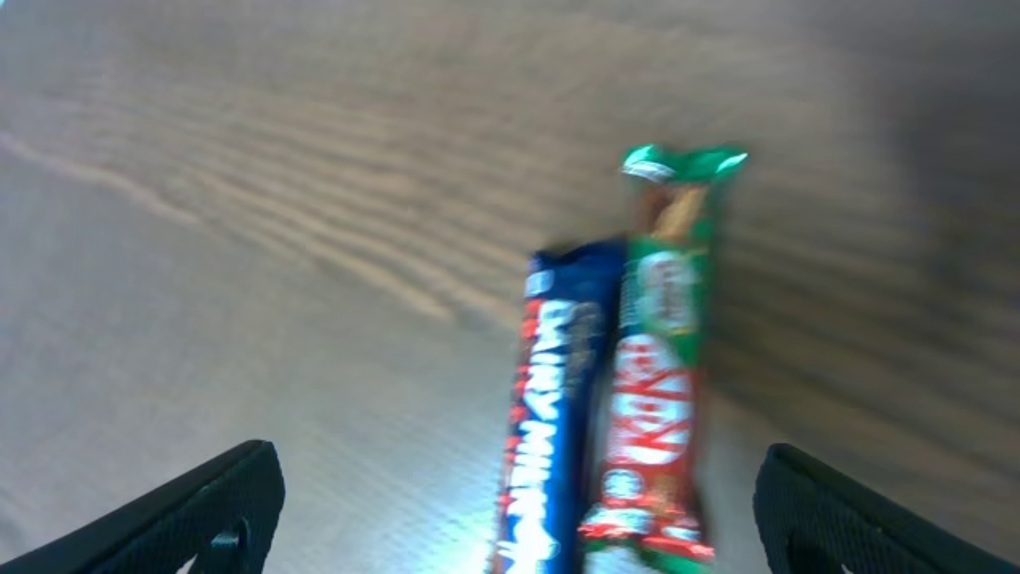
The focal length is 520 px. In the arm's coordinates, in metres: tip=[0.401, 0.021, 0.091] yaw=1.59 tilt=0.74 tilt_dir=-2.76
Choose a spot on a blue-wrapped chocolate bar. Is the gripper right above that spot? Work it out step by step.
Blue-wrapped chocolate bar: pixel (552, 397)
Spot straight below the gripper: (584, 443)
Error right in the image ≈ -0.011 m
Error up in the image ≈ 0.015 m
Image right, in the arm's axes = (cos(yaw), sin(yaw)) = (cos(1.59), sin(1.59)) = (-0.019, 1.000)
Image up, in the arm's axes = (-sin(yaw), cos(yaw)) = (-1.000, -0.019)
Move = error right × image right + error up × image up = -0.011 × (-0.019, 1.000) + 0.015 × (-1.000, -0.019) = (-0.015, -0.011) m
Target = tip + move = (0.401, 0.021) + (-0.015, -0.011) = (0.386, 0.010) m
Length of the move = √((-0.015)² + (-0.011)²) = 0.019 m
Lined up (within 0.02 m)? 0.019 < 0.02, so yes
